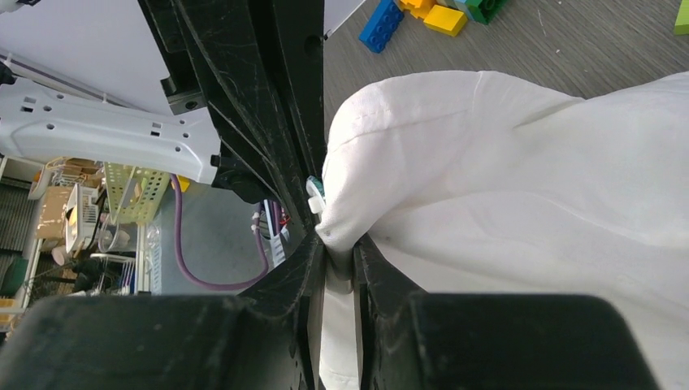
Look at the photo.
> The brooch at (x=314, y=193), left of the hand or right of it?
left
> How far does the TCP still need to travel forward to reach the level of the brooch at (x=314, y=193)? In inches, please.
0.5
